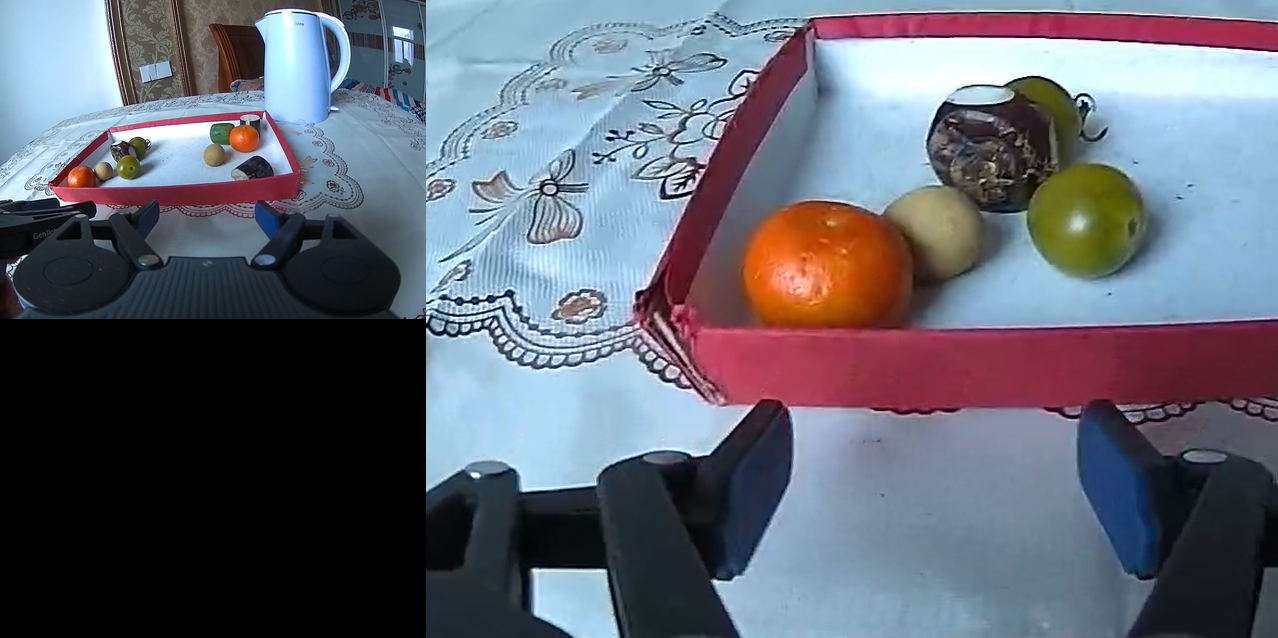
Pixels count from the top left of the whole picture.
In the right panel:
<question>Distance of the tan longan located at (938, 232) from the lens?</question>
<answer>About 9.2 inches from the camera.</answer>
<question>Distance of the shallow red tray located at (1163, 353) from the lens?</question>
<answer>About 7.3 inches from the camera.</answer>
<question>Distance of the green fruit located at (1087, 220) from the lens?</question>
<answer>About 9.1 inches from the camera.</answer>
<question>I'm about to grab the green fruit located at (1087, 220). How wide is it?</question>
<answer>1.4 inches or so.</answer>
